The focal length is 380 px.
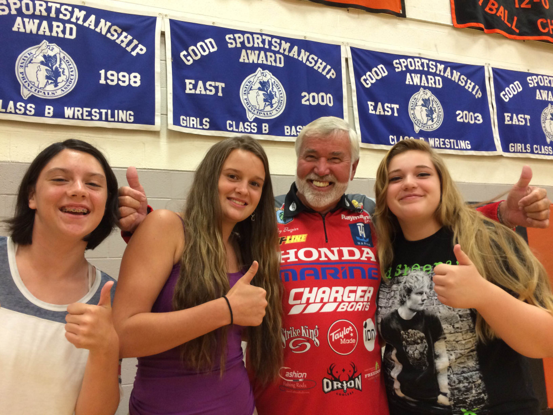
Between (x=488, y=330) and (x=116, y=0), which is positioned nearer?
(x=488, y=330)

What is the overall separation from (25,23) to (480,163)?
3.92m

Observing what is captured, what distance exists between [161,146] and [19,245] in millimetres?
1660

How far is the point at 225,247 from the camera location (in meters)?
1.53

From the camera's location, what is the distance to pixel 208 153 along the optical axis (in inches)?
60.1

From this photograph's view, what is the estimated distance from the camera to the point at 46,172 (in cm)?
125

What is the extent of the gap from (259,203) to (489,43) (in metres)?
3.56

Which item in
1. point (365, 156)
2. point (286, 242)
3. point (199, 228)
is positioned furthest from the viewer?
point (365, 156)

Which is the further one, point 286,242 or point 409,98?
point 409,98

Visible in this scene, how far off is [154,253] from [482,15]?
160 inches

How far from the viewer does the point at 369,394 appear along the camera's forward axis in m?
1.55

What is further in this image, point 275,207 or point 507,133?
point 507,133

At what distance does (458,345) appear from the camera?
1448 millimetres

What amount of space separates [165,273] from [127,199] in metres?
0.34

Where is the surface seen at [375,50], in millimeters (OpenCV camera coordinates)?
(897, -1421, 3461)

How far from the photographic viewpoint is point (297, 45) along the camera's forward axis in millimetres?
3238

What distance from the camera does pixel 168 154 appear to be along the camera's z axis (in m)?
2.86

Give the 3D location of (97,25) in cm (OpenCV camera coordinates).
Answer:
(-127, -130, 273)

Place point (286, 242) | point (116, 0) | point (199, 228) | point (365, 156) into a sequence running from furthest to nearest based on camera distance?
point (365, 156) > point (116, 0) > point (286, 242) > point (199, 228)

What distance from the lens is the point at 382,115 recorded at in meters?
3.41

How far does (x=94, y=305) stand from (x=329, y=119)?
4.36 feet

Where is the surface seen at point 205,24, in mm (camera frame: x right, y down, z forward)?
(-552, -1435, 2998)

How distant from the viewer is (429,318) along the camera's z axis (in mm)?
1491
